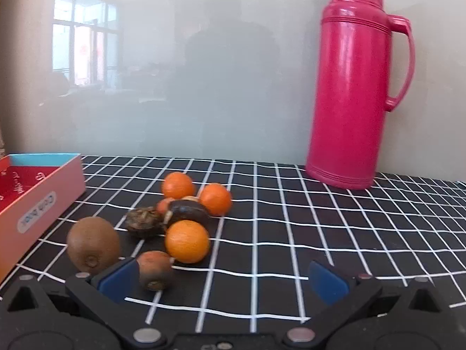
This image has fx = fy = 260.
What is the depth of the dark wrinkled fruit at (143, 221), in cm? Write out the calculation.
Actual span ~ 3.2 cm
Edges: (141, 207), (146, 237)
Apparent span = sqrt((146 - 141)**2 + (237 - 207)**2) = 30 px
Distance = focal length * actual span / apparent span = 260 * 3.2 / 30 = 27.7 cm
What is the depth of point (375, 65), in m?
0.32
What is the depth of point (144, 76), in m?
0.47
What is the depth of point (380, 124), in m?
0.37
